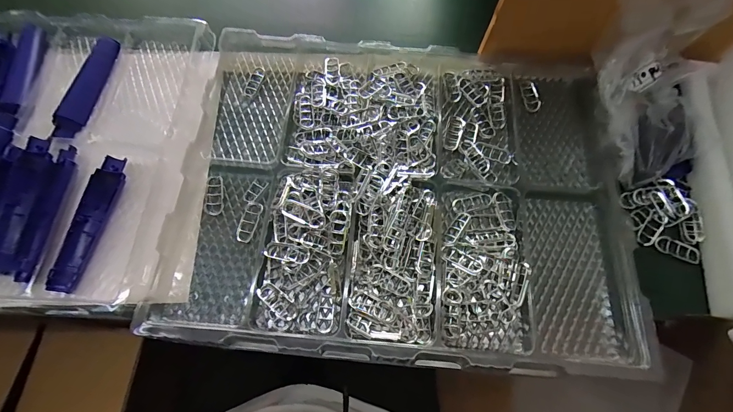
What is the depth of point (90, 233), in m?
0.401
